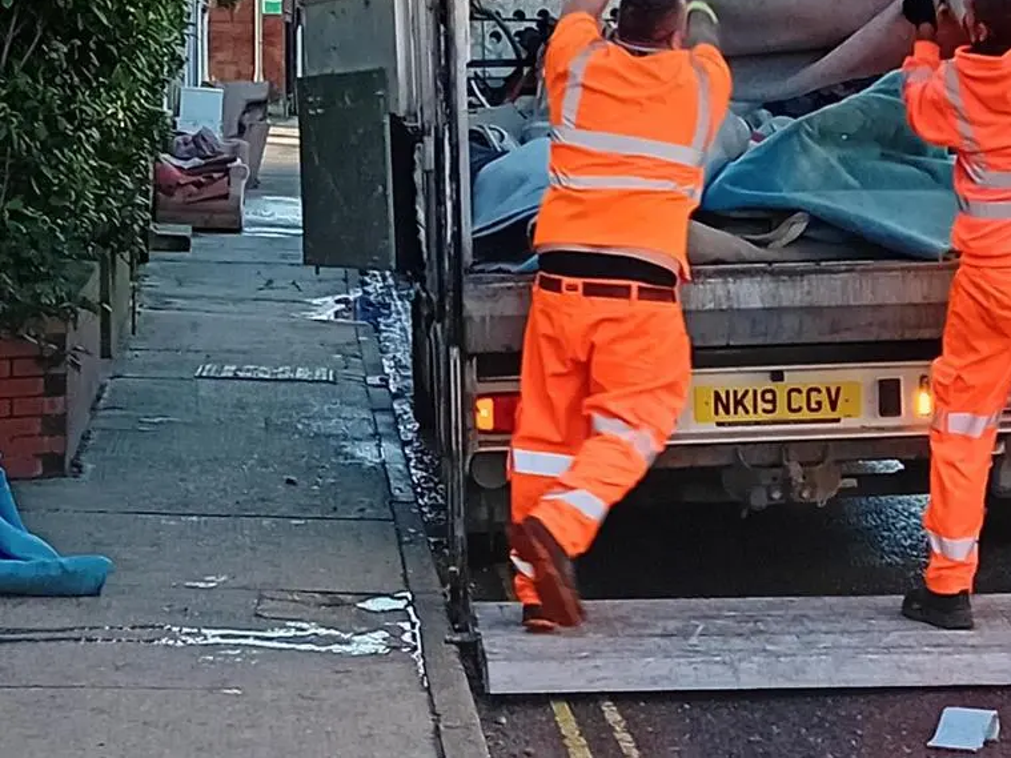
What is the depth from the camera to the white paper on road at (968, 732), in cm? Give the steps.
Edge pixels: (935, 727), (999, 733)
Real size across the view ~ 15.6 cm
Apparent size = sqrt((999 - 935)**2 + (733 - 727)**2) = 64 px
Focal length ~ 2020 px
Distance from the camera = focal length * real size / apparent size = 2020 * 15.6 / 64 = 492.4 cm
